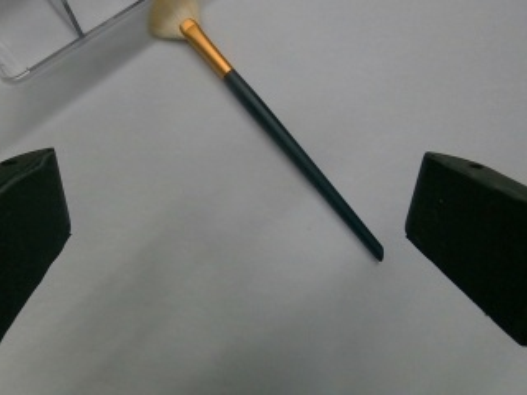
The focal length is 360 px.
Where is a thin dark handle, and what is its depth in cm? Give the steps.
Pixel: (239, 88)
Opposite edges: (227, 73), (382, 254)
Size in pixels = √((382 - 227)² + (254 - 73)²) = 238 px
Real size ≈ 10.9 cm
Distance from the camera = focal length · real size / size in pixels = 360 · 10.9 / 238 = 16.5 cm
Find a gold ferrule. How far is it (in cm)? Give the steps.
Pixel: (191, 30)
Opposite edges: (183, 21), (225, 73)
Size in pixels = √((225 - 183)² + (73 - 21)²) = 67 px
Real size ≈ 3.4 cm
Distance from the camera = focal length · real size / size in pixels = 360 · 3.4 / 67 = 18.3 cm
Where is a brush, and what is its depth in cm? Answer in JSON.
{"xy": [170, 25], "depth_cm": 17.8}
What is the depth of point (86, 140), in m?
0.17
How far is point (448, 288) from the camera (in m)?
0.15
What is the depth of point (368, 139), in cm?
17.0
